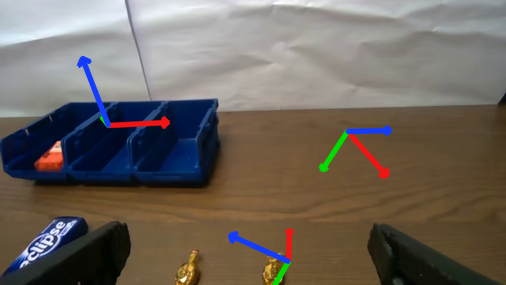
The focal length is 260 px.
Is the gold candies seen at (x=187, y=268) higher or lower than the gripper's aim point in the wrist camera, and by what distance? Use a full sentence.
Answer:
Looking through the wrist camera, the vertical separation between the gripper's forward line and the gold candies seen at (x=187, y=268) is 15.7 centimetres down.
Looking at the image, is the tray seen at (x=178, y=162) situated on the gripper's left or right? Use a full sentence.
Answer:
Relative to the gripper, the tray seen at (x=178, y=162) is on the left.
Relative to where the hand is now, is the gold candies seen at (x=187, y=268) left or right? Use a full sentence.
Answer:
In this image, the gold candies seen at (x=187, y=268) sits on the gripper's left.
